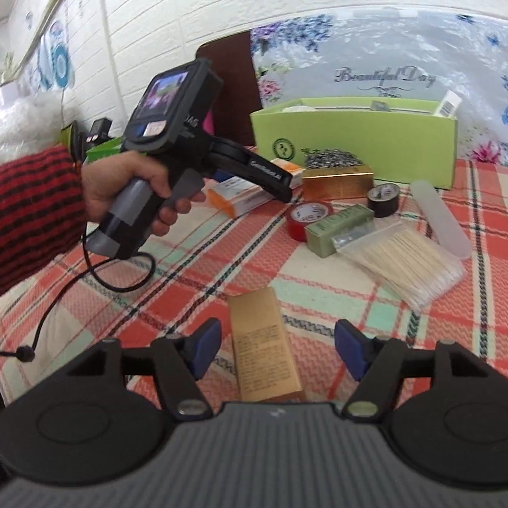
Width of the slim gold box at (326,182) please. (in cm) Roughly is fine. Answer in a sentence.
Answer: I'd estimate 4 cm.
